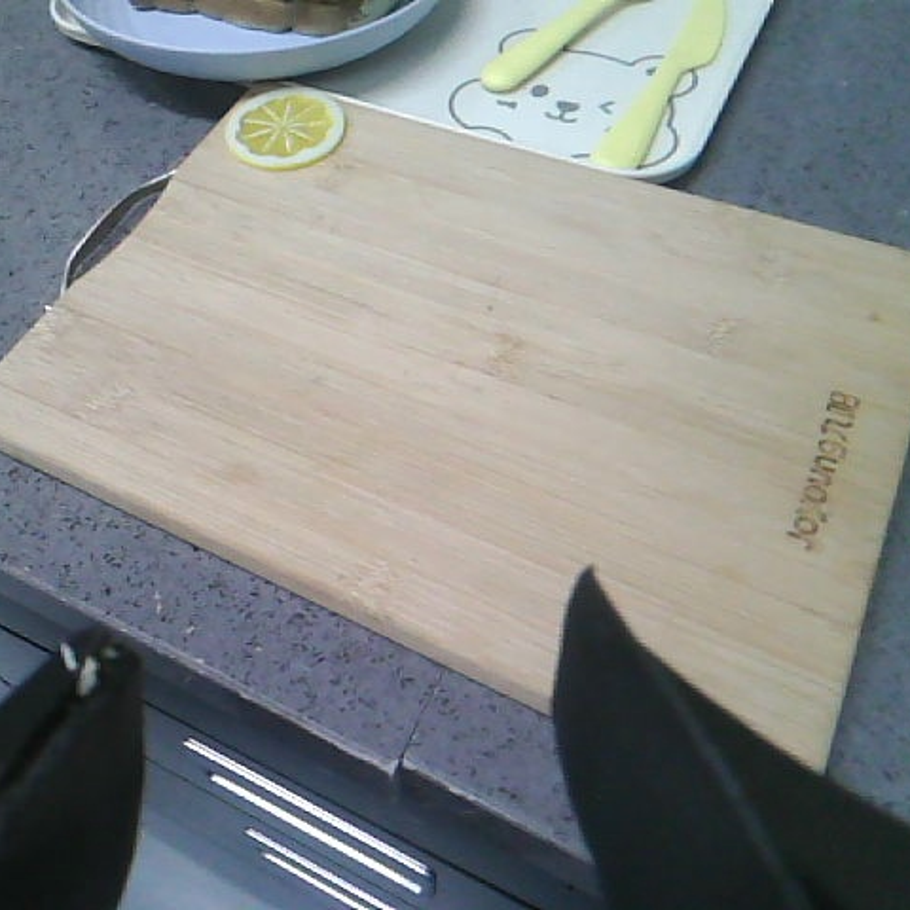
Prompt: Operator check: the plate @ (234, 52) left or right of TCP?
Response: left

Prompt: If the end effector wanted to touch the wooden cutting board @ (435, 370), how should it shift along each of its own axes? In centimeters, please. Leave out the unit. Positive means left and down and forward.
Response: [-4.0, 3.5, 25.5]

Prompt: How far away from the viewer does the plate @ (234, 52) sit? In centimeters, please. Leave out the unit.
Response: 45.0

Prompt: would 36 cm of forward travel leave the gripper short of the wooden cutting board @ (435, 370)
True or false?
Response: false

